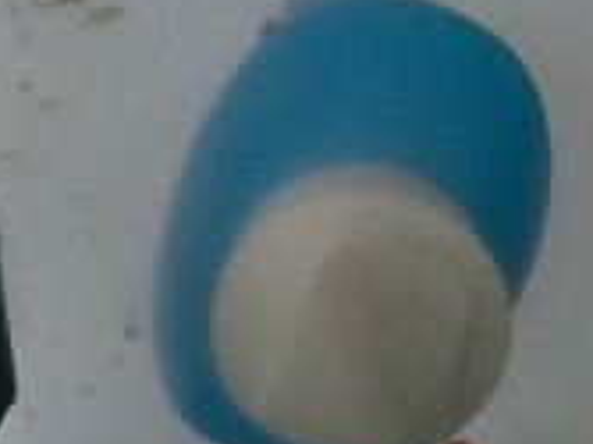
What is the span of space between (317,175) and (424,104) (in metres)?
0.017

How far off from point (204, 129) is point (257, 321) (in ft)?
0.626

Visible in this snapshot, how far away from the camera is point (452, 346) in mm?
81

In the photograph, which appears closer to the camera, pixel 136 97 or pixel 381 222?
pixel 381 222

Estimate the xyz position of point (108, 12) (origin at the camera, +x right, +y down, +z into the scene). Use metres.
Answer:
(-0.063, -0.070, 0.253)

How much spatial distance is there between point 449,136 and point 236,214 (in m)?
0.027

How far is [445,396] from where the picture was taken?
0.083m

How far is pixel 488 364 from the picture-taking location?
0.275ft

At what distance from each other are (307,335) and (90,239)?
21.3 centimetres

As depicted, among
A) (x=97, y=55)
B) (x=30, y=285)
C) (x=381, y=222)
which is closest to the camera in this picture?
(x=381, y=222)

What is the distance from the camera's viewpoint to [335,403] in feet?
0.271

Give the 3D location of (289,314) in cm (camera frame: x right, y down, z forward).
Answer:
(-0.1, 1.0, 8.1)

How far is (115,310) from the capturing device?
289mm

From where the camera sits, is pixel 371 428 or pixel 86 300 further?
pixel 86 300

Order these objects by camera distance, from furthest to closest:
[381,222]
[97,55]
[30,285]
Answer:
[30,285]
[97,55]
[381,222]

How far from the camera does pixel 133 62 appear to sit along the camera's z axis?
0.259 m

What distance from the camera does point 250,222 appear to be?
0.289ft

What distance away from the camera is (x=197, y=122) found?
0.265m

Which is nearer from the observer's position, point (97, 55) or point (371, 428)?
point (371, 428)

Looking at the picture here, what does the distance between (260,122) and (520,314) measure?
0.211 metres

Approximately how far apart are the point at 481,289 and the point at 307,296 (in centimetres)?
1.8

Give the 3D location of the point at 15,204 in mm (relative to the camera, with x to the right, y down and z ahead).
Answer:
(-102, -7, 277)

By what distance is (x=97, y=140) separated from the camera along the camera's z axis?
268 millimetres
